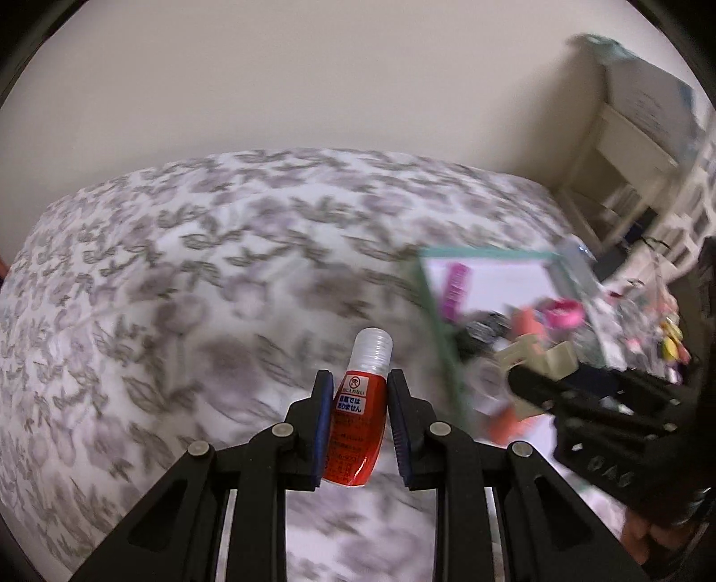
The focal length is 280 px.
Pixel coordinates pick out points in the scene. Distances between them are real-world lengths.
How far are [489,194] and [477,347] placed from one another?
12.36 inches

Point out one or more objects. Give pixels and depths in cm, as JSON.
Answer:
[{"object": "small red bottle", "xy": [358, 425], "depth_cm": 10.2}, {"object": "flowered bedspread", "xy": [201, 268], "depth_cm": 27.0}, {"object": "tray", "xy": [425, 288], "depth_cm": 27.0}]

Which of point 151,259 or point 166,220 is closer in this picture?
point 151,259

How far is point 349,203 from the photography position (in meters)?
0.34

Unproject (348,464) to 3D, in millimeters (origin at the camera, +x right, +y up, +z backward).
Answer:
(-3, -62, -96)

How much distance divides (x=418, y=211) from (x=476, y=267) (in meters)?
0.11

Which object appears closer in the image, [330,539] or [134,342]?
[330,539]

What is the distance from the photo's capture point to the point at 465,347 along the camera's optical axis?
234mm

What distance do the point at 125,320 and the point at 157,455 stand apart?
0.15 meters

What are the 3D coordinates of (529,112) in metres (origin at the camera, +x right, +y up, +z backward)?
(0.339, 0.385, -0.358)

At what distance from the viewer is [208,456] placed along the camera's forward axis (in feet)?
0.20

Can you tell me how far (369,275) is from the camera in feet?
0.94

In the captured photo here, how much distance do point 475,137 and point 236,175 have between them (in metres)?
0.44

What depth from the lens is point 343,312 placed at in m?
0.26

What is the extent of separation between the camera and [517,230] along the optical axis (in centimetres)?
36.6

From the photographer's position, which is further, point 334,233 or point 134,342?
point 334,233

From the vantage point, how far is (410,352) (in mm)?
250

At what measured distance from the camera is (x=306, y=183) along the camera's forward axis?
35.6 cm
